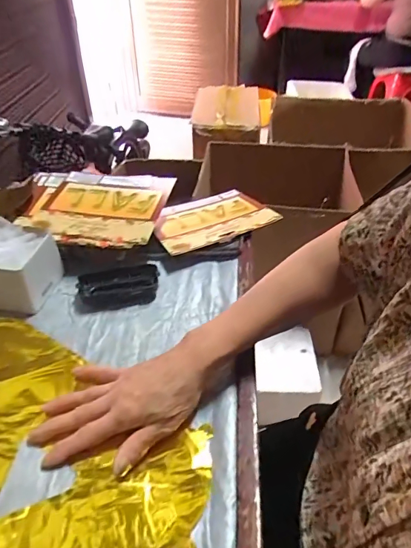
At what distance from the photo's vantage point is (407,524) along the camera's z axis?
233mm

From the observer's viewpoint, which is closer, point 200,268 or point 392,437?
point 392,437

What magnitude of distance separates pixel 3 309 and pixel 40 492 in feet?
0.855

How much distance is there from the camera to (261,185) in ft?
4.840

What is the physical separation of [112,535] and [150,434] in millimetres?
86

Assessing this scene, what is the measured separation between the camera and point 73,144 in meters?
1.269

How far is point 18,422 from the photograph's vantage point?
0.450 m

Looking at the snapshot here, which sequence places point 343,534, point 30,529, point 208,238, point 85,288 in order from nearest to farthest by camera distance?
point 343,534 < point 30,529 < point 85,288 < point 208,238

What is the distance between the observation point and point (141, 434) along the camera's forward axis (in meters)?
0.409

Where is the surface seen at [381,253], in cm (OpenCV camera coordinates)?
(15.9, -1.9, 38.0)

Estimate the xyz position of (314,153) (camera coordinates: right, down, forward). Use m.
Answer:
(0.381, -0.422, 1.464)

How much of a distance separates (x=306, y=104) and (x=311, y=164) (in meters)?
0.503

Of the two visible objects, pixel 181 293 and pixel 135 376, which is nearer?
pixel 135 376

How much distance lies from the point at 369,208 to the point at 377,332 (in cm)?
13.8

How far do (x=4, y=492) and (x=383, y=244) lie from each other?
1.363 ft

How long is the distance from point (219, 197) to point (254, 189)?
74.3cm

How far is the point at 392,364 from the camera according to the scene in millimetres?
299

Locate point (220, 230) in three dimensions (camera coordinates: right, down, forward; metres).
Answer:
(0.024, -0.069, 0.663)

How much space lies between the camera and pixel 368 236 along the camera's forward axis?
1.275ft

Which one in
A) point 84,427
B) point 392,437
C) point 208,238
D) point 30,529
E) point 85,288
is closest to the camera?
point 392,437

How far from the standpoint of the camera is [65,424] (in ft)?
1.430

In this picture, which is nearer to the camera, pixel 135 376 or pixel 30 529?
pixel 30 529

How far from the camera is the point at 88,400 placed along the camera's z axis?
1.464ft
